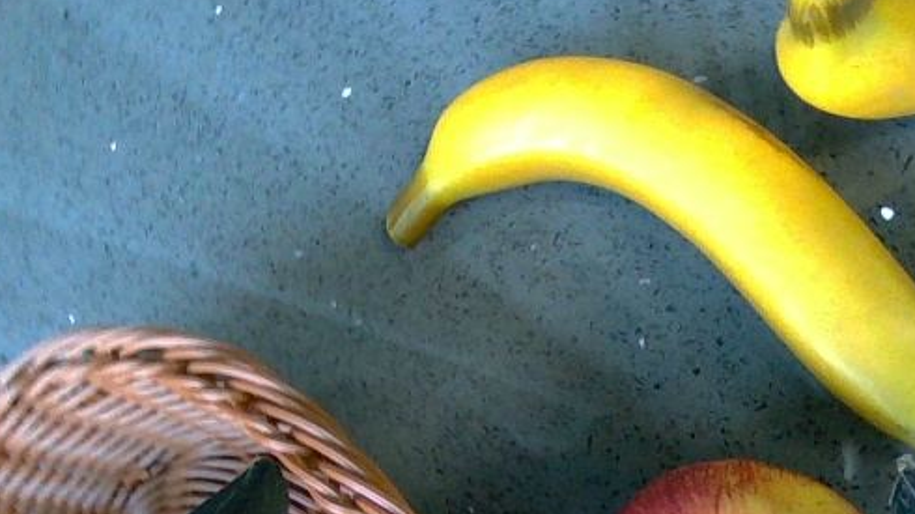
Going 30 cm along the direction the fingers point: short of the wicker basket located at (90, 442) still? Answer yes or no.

no

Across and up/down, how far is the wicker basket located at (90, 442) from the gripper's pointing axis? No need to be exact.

left 16 cm / down 10 cm

